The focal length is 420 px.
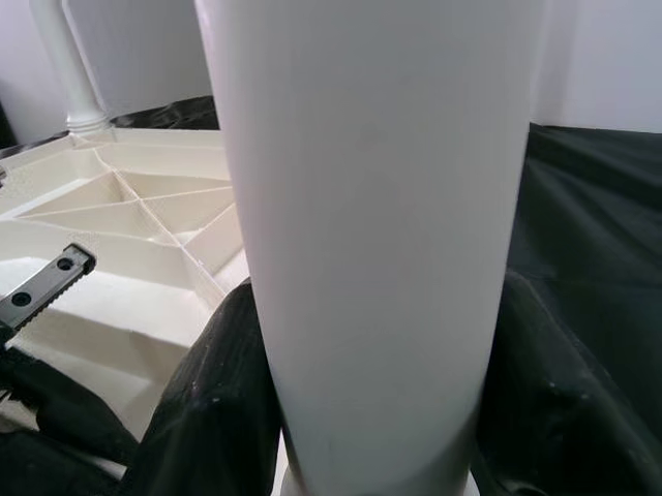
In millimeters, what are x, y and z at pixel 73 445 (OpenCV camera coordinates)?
(-90, 72, 146)

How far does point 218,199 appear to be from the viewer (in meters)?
0.353

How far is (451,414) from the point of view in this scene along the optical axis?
0.195 ft

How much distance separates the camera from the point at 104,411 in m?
0.159

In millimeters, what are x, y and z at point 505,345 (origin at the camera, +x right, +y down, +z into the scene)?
(25, 15, 60)

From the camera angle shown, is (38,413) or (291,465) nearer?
(291,465)

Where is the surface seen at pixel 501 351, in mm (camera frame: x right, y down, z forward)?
(25, 16, 61)

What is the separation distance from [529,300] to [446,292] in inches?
0.83

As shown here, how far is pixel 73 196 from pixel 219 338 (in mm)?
371

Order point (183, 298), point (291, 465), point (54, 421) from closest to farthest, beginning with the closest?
point (291, 465), point (54, 421), point (183, 298)

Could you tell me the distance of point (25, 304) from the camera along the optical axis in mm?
156

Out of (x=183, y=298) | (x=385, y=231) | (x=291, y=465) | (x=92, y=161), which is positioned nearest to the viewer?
(x=385, y=231)

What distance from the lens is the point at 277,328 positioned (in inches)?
2.25

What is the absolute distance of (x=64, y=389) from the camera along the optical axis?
15.7cm

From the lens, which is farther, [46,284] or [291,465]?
[46,284]

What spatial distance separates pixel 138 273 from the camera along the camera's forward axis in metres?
0.285

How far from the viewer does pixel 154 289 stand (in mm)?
272

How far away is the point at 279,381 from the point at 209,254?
246 mm

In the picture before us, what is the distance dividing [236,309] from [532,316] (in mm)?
46

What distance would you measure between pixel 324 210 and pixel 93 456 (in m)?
0.147

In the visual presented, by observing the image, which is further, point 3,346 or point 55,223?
point 55,223

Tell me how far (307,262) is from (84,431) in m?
0.143

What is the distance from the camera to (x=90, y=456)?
0.471ft
